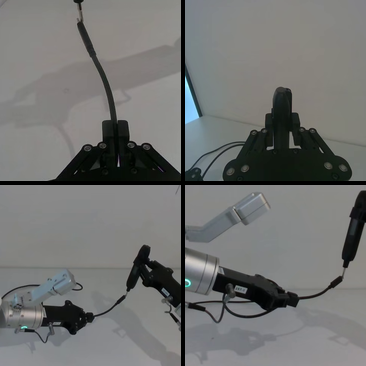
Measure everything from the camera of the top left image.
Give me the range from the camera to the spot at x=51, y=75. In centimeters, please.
36.6 centimeters.
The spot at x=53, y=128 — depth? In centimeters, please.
29.3 centimeters.
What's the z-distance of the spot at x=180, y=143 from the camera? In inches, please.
9.5 inches.
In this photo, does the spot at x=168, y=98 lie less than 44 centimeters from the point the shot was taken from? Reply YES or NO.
YES.
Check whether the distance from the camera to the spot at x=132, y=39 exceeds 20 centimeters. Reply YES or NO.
YES.
